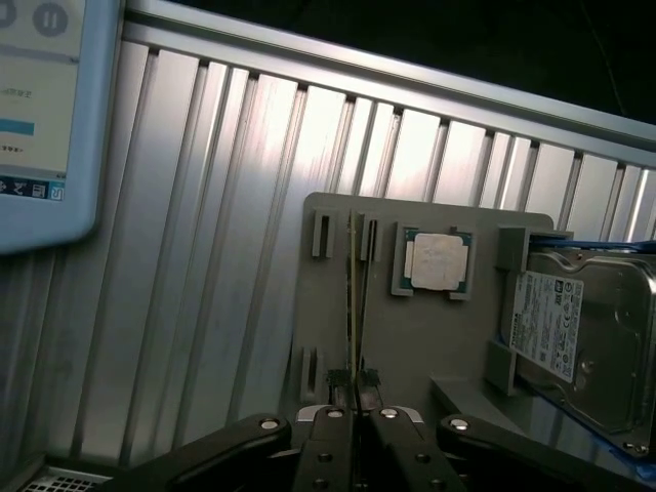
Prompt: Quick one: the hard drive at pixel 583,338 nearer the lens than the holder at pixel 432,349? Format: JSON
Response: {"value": true}

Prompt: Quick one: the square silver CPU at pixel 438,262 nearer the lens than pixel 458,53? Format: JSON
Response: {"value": true}

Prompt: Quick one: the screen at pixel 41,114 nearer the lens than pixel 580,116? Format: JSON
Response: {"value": true}

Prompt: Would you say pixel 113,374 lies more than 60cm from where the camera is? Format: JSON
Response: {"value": false}

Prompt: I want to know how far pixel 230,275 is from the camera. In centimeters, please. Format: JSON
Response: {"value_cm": 32}

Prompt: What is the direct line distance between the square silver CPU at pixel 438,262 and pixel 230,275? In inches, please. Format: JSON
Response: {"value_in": 6}

